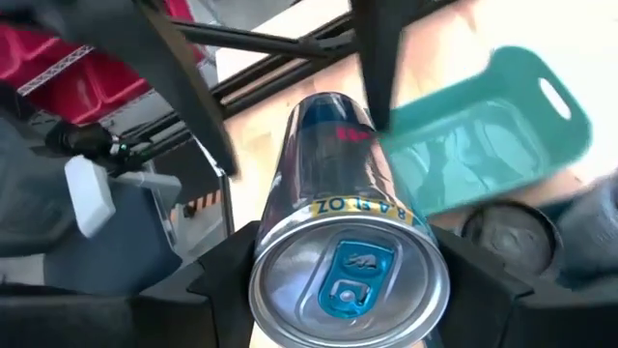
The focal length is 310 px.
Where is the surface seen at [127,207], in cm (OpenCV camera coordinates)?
(-64.3, 11.2, 110.1)

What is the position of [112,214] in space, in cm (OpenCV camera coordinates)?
(-48.3, 9.4, 76.2)

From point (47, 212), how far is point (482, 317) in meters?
1.464

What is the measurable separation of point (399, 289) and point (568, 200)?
0.282 metres

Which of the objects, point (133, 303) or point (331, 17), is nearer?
point (133, 303)

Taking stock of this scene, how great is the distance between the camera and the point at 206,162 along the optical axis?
1.770m

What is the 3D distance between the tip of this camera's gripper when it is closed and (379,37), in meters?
0.078

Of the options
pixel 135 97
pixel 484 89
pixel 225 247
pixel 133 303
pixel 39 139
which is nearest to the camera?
pixel 133 303

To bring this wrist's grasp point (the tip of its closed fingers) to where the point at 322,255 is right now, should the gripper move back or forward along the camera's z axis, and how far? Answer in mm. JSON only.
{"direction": "back", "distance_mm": 29}

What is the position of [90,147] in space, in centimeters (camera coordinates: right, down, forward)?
(-40.6, -5.3, 57.5)

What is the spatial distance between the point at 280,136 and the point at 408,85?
21.0cm

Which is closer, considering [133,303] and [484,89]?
[133,303]

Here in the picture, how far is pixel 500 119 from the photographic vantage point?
370mm

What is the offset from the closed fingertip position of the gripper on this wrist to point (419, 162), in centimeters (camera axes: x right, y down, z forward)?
(12.8, -3.5, 28.6)

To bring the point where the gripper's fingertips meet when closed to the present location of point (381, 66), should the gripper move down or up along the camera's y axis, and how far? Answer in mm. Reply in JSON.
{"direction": "up", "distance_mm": 64}

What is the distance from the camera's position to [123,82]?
1.626 metres

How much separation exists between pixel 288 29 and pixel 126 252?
88.9cm

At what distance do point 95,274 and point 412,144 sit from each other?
1148 millimetres

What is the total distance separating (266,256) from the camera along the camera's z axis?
3.07 inches

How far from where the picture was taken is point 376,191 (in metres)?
0.084

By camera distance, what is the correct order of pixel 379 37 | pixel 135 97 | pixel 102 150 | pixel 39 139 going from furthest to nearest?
pixel 135 97
pixel 102 150
pixel 39 139
pixel 379 37

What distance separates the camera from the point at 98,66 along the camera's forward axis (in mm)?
1603

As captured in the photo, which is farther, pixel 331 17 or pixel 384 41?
pixel 331 17

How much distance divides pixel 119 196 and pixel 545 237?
1272mm

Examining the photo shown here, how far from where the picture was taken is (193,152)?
6.100ft

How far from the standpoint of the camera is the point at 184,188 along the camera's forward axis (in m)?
1.768

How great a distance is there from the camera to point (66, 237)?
47.21 inches
